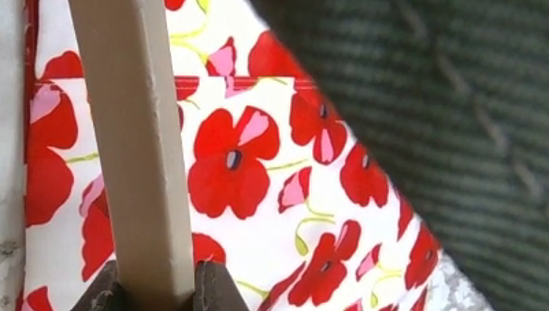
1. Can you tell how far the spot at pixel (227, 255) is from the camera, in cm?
~31.7 cm
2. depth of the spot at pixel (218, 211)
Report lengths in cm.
~31.2 cm
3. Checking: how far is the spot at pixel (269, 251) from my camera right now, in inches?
~13.4 in
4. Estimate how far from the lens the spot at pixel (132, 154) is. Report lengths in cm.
~10.0 cm
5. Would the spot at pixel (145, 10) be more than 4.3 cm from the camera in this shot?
yes
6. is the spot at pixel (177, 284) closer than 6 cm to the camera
no
